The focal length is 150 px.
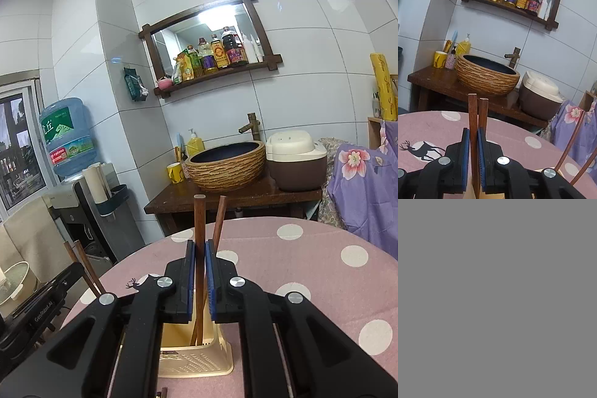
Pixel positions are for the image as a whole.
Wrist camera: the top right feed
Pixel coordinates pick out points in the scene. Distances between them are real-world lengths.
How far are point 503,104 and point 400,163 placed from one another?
581 millimetres

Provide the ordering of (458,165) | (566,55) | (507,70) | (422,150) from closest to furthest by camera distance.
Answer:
(458,165) → (422,150) → (507,70) → (566,55)

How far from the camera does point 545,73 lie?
1.154 metres

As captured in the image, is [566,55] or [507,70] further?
[566,55]

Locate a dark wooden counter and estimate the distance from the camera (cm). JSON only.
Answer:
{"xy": [434, 81], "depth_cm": 72.2}

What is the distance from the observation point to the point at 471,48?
3.524 ft

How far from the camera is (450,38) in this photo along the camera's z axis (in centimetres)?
103.8

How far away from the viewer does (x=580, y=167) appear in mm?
479

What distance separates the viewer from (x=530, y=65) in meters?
1.127

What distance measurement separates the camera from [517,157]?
432mm

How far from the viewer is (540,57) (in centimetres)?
110.6

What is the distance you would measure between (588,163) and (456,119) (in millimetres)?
427

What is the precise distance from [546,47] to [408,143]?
1100mm

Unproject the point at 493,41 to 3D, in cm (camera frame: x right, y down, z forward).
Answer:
(-2.2, -43.1, 105.9)

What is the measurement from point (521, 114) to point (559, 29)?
2.532 ft

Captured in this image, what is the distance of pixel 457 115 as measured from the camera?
1.711 feet

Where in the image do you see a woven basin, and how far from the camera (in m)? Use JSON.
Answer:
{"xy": [486, 76], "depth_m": 0.719}

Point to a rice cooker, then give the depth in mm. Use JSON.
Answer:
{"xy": [540, 91], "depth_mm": 691}

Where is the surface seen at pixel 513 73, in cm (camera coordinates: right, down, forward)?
(10.1, -15.8, 92.5)

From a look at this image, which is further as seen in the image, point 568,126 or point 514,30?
point 514,30
